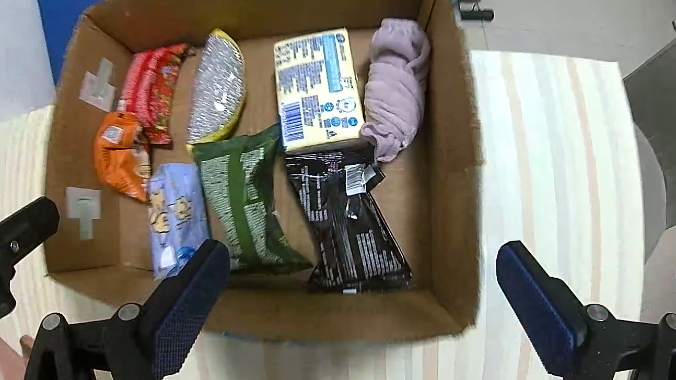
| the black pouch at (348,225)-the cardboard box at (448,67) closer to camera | cardboard box |
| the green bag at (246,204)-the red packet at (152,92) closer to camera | green bag |
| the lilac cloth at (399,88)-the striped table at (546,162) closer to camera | lilac cloth |
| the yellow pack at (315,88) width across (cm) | 6 |
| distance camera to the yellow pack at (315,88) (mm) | 224 |
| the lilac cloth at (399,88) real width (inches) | 2 |
